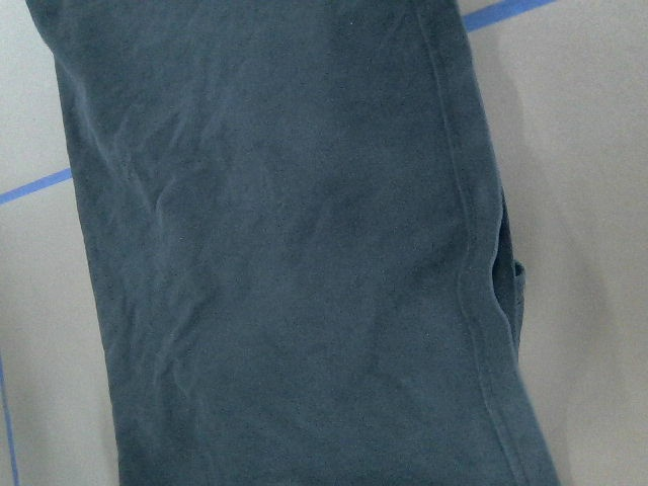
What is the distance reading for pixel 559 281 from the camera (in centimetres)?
24.3

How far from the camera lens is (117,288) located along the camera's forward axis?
0.406 meters

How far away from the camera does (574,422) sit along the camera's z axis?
243 mm

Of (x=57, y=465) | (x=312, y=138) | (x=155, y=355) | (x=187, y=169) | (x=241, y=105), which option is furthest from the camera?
(x=57, y=465)

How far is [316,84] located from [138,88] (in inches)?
6.55

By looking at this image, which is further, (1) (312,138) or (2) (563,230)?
(1) (312,138)

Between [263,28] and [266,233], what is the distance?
0.453 ft

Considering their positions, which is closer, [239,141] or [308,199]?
[308,199]

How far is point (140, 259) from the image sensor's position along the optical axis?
388mm

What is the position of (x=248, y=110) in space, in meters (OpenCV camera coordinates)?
(-0.053, -0.090, 0.323)

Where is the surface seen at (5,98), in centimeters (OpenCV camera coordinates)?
(-33.6, -15.0, 49.0)

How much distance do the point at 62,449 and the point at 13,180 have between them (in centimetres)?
28.1

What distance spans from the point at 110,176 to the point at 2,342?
27.0 centimetres

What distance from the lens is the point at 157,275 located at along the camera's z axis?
14.93 inches

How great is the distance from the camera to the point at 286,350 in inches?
12.53

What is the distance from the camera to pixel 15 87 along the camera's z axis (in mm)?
479

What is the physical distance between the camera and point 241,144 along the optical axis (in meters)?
0.327

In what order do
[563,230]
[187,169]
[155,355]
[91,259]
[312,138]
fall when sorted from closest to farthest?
[563,230] → [312,138] → [187,169] → [155,355] → [91,259]

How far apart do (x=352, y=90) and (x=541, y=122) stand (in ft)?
0.355

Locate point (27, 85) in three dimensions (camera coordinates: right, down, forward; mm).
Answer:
(-299, -157, 468)

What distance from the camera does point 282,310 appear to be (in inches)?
12.56

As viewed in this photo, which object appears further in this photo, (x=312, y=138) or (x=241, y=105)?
(x=241, y=105)

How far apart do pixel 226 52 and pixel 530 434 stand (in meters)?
0.308
